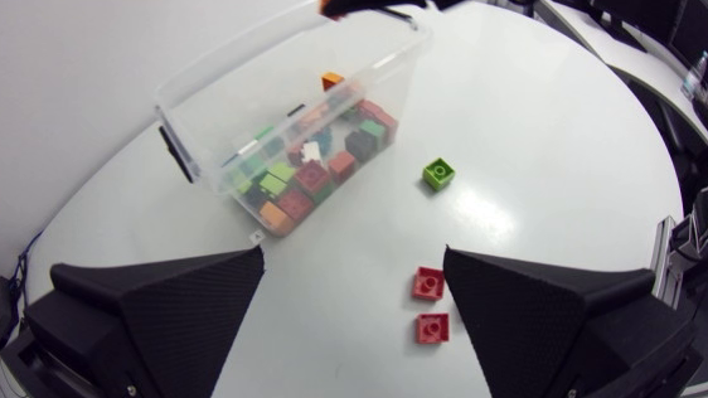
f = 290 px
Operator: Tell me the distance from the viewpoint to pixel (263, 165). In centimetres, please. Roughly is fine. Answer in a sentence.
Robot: Seen from the camera, pixel (263, 165) lies at a depth of 20 centimeters.
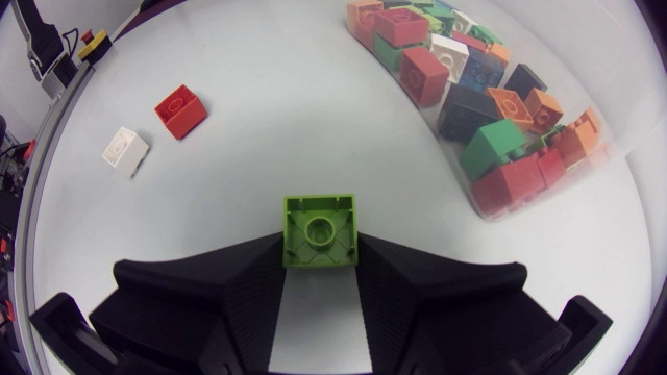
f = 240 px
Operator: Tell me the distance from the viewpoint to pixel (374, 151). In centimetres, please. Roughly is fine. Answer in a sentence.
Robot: Seen from the camera, pixel (374, 151) lies at a depth of 14 centimeters.
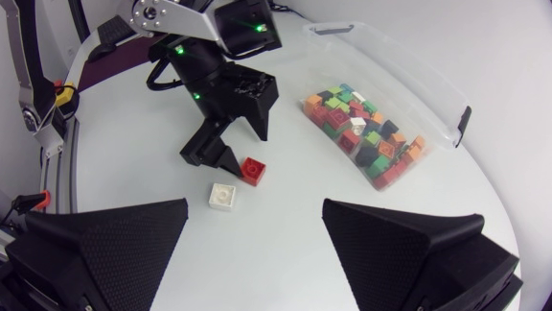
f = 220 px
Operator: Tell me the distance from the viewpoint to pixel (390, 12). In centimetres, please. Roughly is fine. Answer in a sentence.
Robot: Seen from the camera, pixel (390, 12) lies at a depth of 50 centimeters.
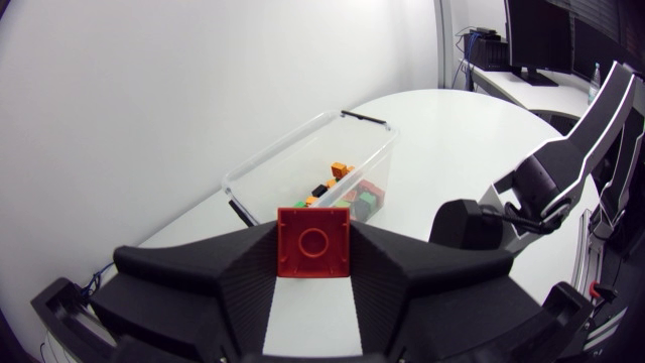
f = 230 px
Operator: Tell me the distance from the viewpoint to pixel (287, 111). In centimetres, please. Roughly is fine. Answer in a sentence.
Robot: Seen from the camera, pixel (287, 111) lies at a depth of 71 centimeters.
